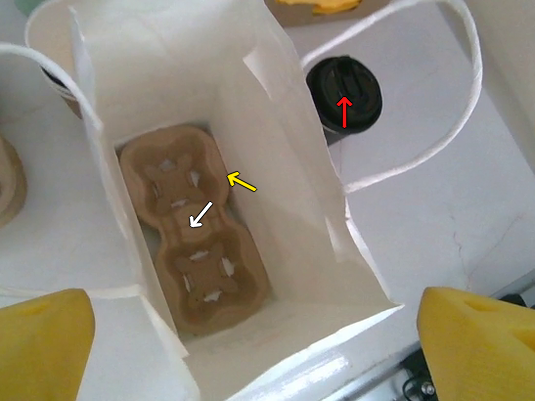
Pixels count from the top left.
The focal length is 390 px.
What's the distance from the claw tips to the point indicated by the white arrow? 30.8 cm
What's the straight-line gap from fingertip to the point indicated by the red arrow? 33.4 cm
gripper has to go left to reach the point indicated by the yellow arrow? Yes
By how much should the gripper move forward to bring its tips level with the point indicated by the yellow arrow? 30.4 cm
